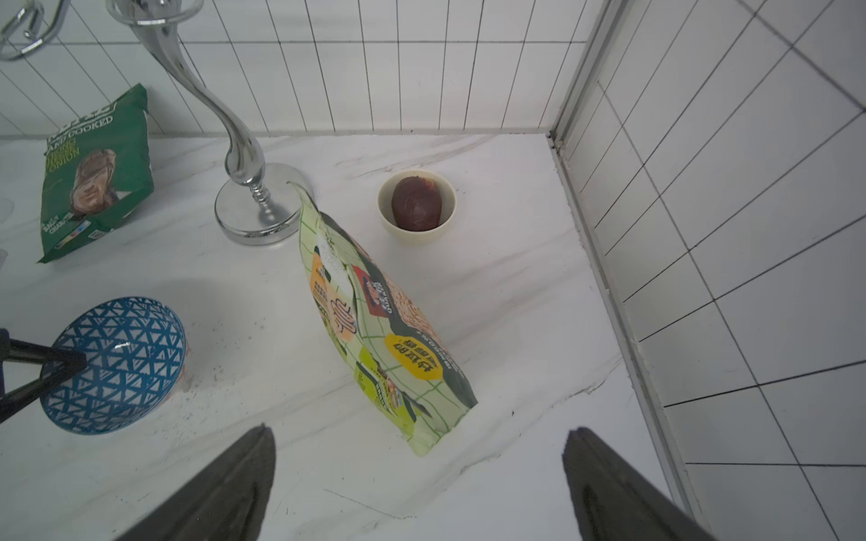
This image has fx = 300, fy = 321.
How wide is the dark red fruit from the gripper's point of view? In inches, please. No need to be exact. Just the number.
3
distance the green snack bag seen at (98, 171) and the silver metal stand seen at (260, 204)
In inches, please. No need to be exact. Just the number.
9
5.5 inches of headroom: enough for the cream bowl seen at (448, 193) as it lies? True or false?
True.
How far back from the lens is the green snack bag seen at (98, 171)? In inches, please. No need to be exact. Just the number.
17
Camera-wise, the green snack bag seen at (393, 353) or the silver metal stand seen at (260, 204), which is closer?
green snack bag
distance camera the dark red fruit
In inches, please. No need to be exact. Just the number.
16
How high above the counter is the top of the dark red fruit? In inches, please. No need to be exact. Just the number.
3
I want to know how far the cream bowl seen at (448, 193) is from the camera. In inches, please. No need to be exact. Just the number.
17
